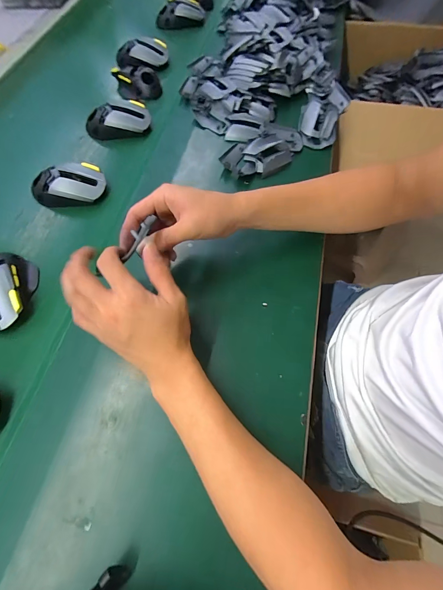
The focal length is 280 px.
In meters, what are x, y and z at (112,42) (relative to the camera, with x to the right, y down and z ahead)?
(-0.381, -0.886, 0.973)

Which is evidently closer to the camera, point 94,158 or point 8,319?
point 8,319

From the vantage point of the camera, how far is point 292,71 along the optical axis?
0.528 meters

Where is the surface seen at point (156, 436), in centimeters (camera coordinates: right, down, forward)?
(-7.0, 15.2, 29.9)

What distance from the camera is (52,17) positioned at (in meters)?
0.749

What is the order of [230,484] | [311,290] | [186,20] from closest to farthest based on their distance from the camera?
1. [230,484]
2. [311,290]
3. [186,20]

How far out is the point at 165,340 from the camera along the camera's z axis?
25.3 centimetres

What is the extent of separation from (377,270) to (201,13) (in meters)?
1.012

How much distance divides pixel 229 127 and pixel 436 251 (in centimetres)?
104.1

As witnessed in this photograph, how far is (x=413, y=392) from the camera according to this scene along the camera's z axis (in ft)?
0.984

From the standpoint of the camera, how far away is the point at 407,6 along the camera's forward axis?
750 millimetres

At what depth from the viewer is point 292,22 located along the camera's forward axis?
0.597 m

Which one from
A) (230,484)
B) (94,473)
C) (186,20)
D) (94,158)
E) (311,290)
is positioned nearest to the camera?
(230,484)

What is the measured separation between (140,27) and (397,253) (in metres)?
1.293

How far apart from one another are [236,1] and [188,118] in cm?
44.1

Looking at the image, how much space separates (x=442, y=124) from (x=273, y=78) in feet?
1.302

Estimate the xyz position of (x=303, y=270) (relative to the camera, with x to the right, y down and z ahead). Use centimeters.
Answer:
(12.4, -3.6, 42.0)

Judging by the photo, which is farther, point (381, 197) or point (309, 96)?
point (309, 96)

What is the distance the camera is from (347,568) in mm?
190

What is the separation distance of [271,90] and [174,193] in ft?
1.256

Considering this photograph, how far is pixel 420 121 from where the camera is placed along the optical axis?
23.98 inches

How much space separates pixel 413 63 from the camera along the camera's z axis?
0.746m

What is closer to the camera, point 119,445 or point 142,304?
point 142,304
